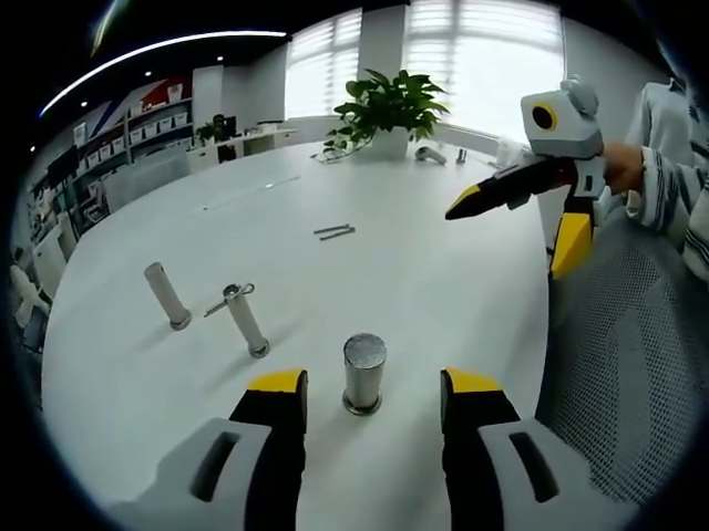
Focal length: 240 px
- From the camera, how far is pixel 186,352?
[a] 0.04 m
[b] 0.15 m
[c] 0.08 m
- [b]
- please estimate depth for pixel 554,194
[a] 6.98 m
[b] 3.36 m
[c] 1.62 m
- [c]
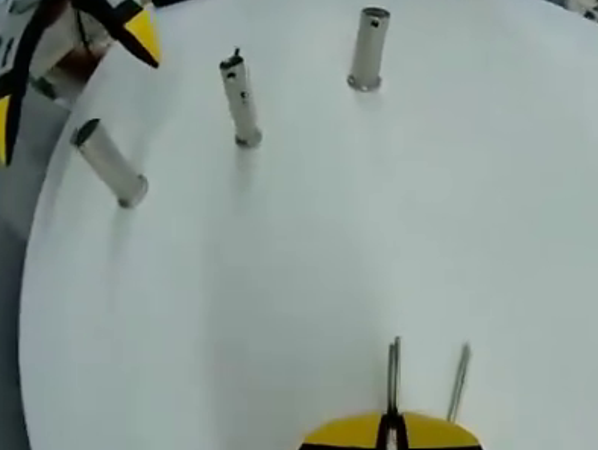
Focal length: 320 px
- From the camera, how far is pixel 176,236?
[a] 0.03 m
[b] 0.10 m
[c] 0.19 m
[d] 0.06 m
- [c]
- please estimate depth for pixel 371,257
[a] 0.17 m
[b] 0.06 m
[c] 0.03 m
[d] 0.10 m
- [a]
